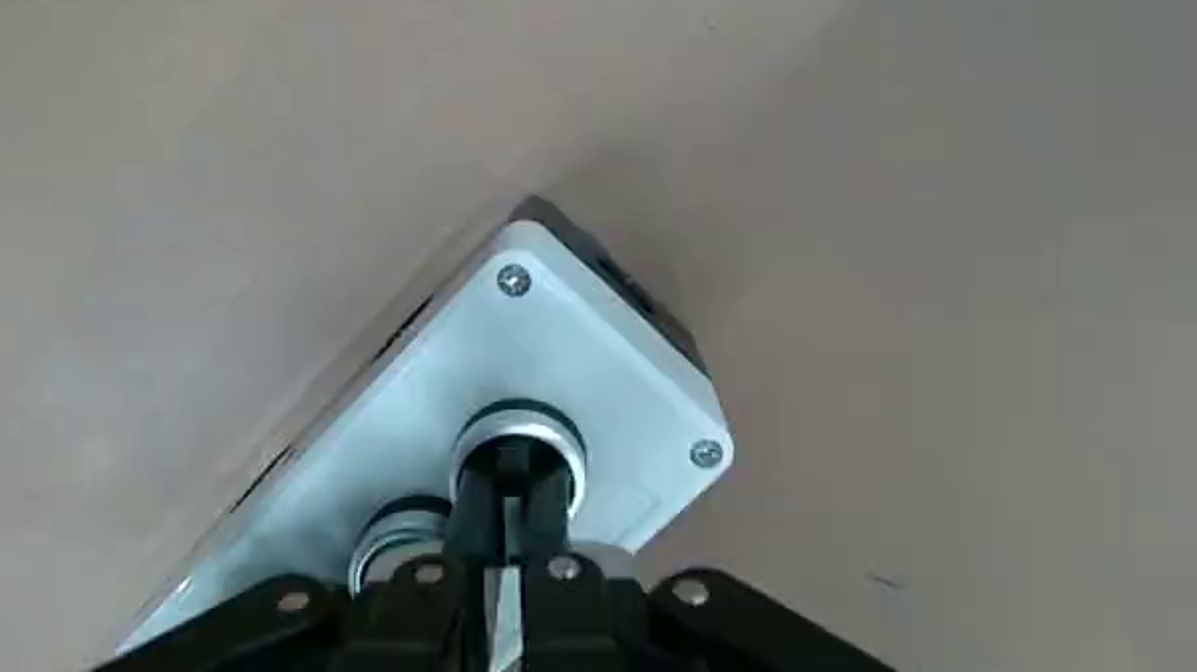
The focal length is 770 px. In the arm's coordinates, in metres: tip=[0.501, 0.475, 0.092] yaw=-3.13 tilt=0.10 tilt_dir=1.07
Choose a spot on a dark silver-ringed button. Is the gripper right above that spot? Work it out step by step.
Dark silver-ringed button: at (545, 436)
Going straight down, the gripper lands at: (549, 355)
Error right in the picture ≈ 0.004 m
Error up in the picture ≈ 0.012 m, ignoring height (the point only appears below the landing spot because of the viewpoint)
Picture right, in the arm's axes = (cos(yaw), sin(yaw)) = (cos(-3.13), sin(-3.13)) = (-1.000, -0.012)
Picture up, in the arm's axes = (-sin(yaw), cos(yaw)) = (0.012, -1.000)
Move = error right × picture right + error up × picture up = 0.004 × (-1.000, -0.012) + 0.012 × (0.012, -1.000) = (-0.004, -0.012) m
Target = tip + move = (0.501, 0.475) + (-0.004, -0.012) = (0.497, 0.463) m
Length of the move = √((-0.004)² + (-0.012)²) = 0.013 m
Lined up (within 0.02 m)? 0.013 < 0.02, so yes
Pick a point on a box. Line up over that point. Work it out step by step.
Box: at (589, 346)
Going straight down, the gripper lands at: (549, 355)
Error right in the picture ≈ 0.013 m
Error up in the picture ≈ 0.028 m
Picture right, in the arm's axes = (cos(yaw), sin(yaw)) = (cos(-3.13), sin(-3.13)) = (-1.000, -0.012)
Picture up, in the arm's axes = (-sin(yaw), cos(yaw)) = (0.012, -1.000)
Move = error right × picture right + error up × picture up = 0.013 × (-1.000, -0.012) + 0.028 × (0.012, -1.000) = (-0.013, -0.028) m
Target = tip + move = (0.501, 0.475) + (-0.013, -0.028) = (0.488, 0.447) m
Length of the move = √((-0.013)² + (-0.028)²) = 0.031 m
Lined up before the move (within 0.02 m)? 0.031 ≥ 0.02, so no
